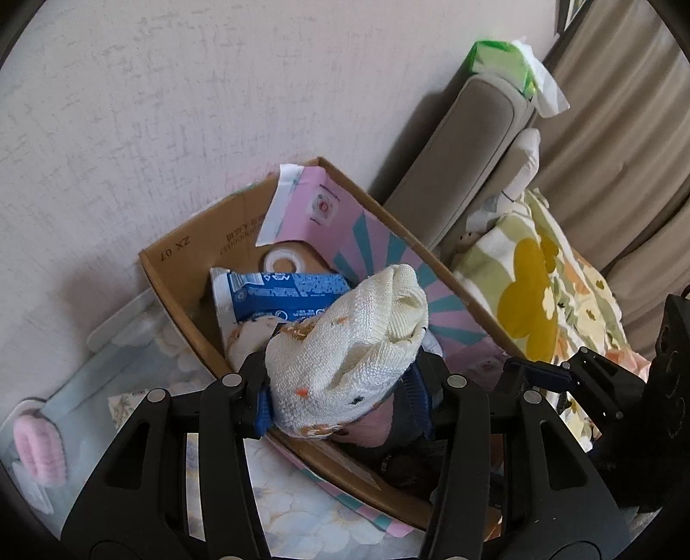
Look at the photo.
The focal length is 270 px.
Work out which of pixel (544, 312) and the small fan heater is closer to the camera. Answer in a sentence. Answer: There isn't a small fan heater in this view.
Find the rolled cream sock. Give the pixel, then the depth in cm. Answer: (349, 353), 8.4 cm
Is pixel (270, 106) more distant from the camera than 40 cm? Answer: no
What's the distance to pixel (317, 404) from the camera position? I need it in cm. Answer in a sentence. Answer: Judging by eye, pixel (317, 404) is 7.9 cm from the camera.
